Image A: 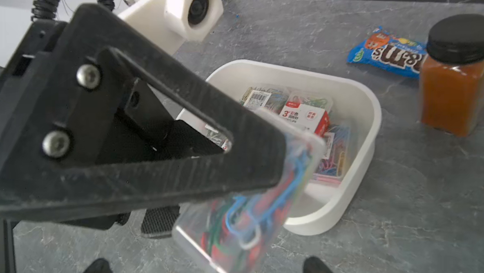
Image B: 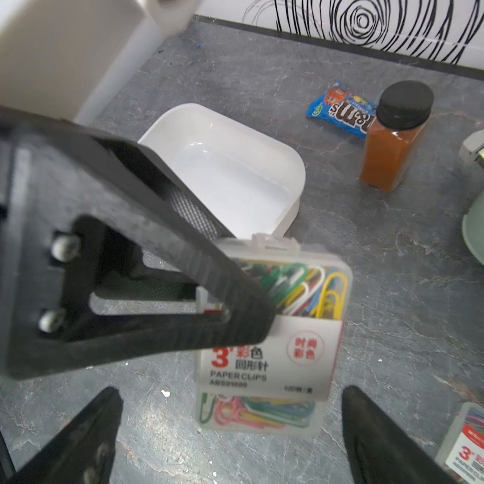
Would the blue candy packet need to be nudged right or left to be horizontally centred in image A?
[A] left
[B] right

[A] left

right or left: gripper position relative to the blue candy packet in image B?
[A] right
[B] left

[B] left

